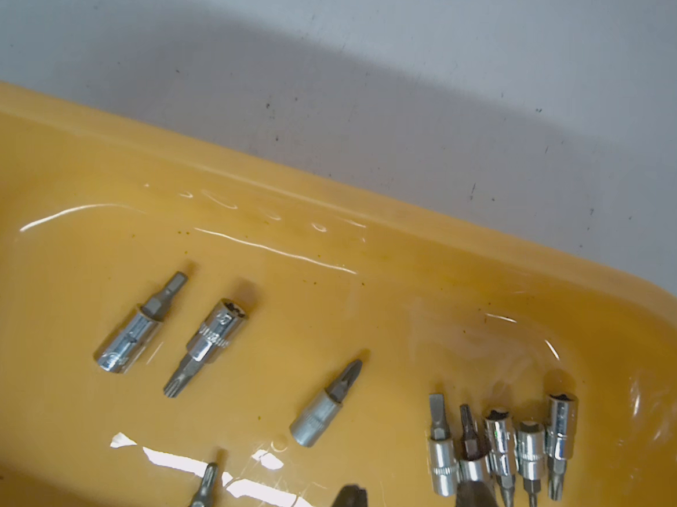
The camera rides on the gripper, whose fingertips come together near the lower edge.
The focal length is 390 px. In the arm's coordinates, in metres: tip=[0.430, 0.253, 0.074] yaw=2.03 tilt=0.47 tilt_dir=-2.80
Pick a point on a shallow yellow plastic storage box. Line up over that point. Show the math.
Shallow yellow plastic storage box: at (6, 212)
Going straight down, the gripper lands at: (378, 412)
Offset right in the picture ≈ -0.130 m
Offset up in the picture ≈ 0.068 m
Picture right, in the arm's axes = (cos(yaw), sin(yaw)) = (cos(2.03), sin(2.03)) = (-0.443, 0.896)
Picture up, in the arm's axes = (-sin(yaw), cos(yaw)) = (-0.896, -0.443)
Move = offset right · picture right + offset up · picture up = -0.130 · (-0.443, 0.896) + 0.068 · (-0.896, -0.443) = (-0.003, -0.147) m
Goal = tip + move = (0.430, 0.253) + (-0.003, -0.147) = (0.427, 0.106) m
Length of the move = √((-0.003)² + (-0.147)²) = 0.147 m
Lined up to begin with (within 0.02 m)? 0.147 ≥ 0.02, so no
